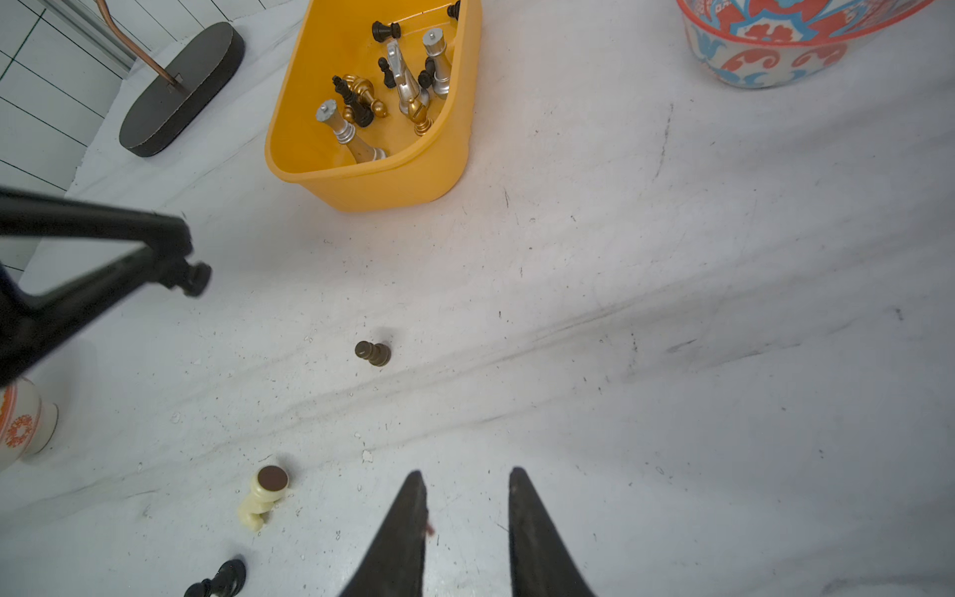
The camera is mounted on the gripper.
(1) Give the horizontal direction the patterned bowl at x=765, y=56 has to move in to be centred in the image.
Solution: left
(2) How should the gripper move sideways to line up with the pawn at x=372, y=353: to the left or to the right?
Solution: left
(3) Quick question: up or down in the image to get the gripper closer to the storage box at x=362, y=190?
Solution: up
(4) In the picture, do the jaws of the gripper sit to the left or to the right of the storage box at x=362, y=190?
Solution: right
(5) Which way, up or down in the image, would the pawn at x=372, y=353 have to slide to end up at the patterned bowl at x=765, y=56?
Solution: up
